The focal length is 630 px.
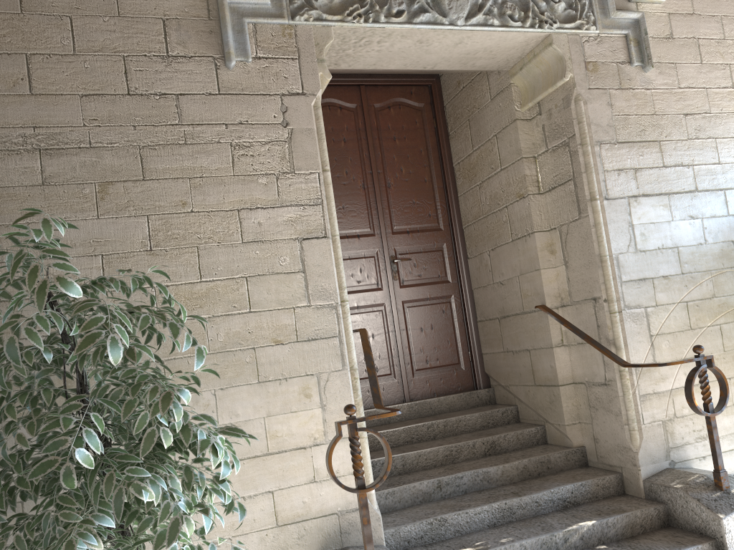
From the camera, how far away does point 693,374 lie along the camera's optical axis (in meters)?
2.66

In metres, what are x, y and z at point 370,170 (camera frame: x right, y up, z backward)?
(0.02, 0.84, -3.97)

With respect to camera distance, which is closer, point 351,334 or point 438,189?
point 351,334

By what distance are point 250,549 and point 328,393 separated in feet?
2.11

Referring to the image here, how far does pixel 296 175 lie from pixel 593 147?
1.47 m

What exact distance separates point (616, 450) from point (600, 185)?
50.1 inches

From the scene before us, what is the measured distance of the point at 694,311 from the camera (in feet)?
10.3

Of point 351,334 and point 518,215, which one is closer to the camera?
point 351,334

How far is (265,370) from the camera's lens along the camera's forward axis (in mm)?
2448

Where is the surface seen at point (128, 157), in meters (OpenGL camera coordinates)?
(-0.89, 0.55, -2.38)

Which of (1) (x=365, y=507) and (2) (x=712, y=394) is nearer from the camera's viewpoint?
(1) (x=365, y=507)

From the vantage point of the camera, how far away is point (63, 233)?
153 centimetres

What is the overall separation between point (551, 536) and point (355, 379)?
1039mm

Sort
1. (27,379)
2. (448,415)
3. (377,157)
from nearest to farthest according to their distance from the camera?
(27,379)
(448,415)
(377,157)

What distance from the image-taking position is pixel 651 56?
10.3ft

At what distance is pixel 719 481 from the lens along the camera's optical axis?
2679 millimetres

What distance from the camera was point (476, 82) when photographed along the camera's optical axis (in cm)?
374

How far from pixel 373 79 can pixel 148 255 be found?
2.24 metres

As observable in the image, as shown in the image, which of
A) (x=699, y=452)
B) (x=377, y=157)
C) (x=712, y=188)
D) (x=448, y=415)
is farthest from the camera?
(x=377, y=157)

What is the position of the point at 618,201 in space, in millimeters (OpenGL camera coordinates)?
(1213, 496, -3057)

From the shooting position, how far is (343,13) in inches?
106

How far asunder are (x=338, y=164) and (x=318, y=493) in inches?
84.9

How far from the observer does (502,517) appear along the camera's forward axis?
2827 mm
